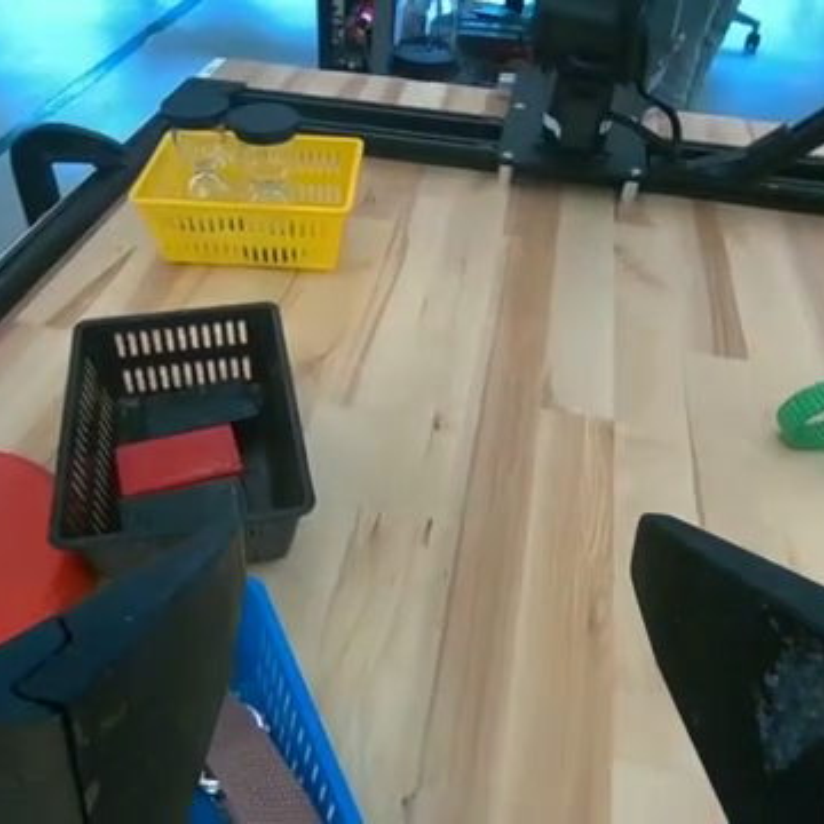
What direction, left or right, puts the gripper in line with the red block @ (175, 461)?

Left, I think.

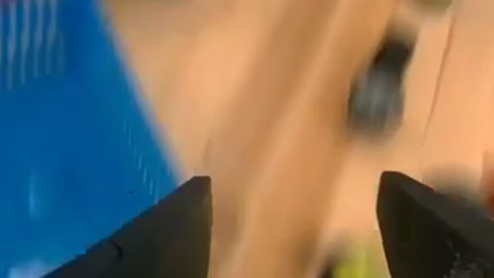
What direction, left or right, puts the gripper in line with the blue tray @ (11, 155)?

Left, I think.

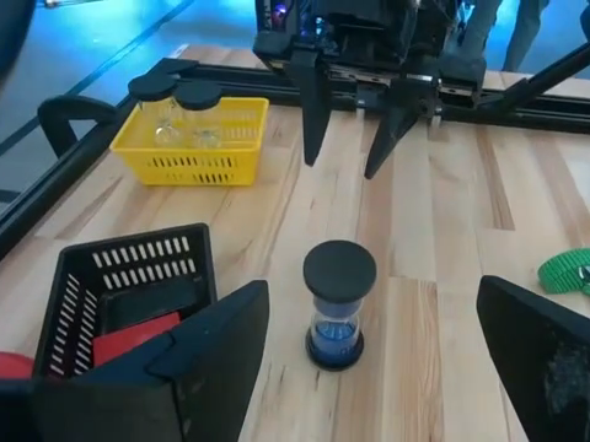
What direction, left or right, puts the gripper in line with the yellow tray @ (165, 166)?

Left, I think.

